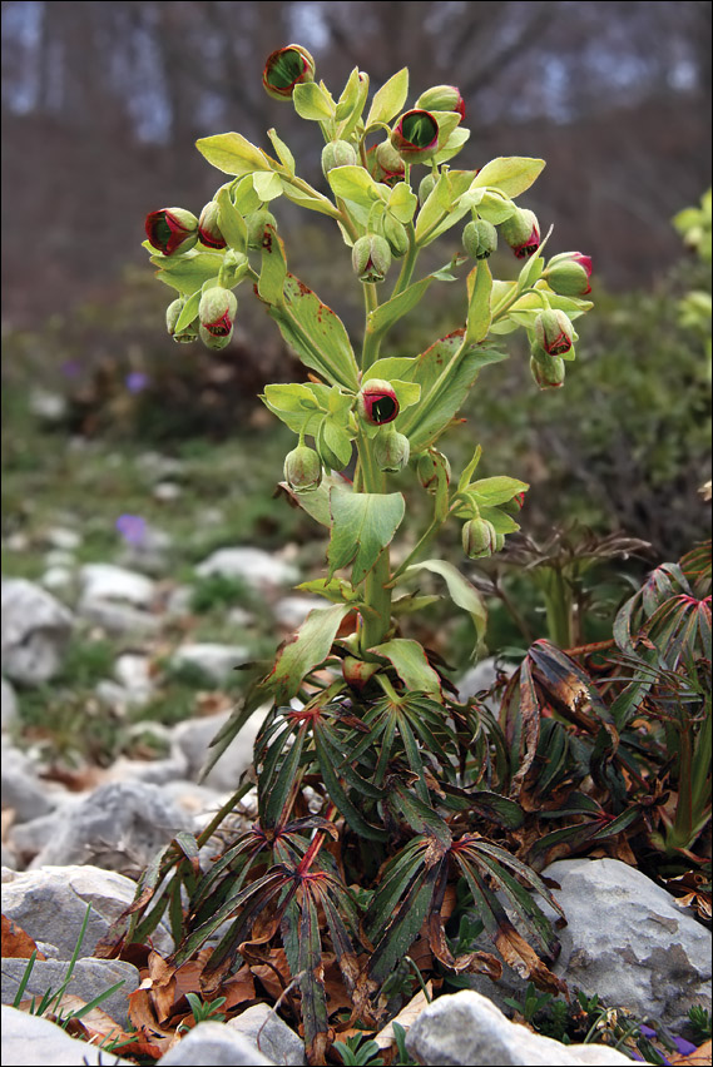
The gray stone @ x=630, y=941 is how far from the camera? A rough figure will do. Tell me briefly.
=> Depth: 69 centimeters.
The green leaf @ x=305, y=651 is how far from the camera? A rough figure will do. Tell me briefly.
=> Depth: 72 centimeters.
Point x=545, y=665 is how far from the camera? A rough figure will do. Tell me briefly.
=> Depth: 73 centimeters.
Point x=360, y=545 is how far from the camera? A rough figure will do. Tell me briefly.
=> Depth: 67 centimeters.
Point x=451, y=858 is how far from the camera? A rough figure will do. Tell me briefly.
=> Depth: 68 centimeters.
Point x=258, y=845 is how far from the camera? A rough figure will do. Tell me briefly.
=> Depth: 70 centimeters.
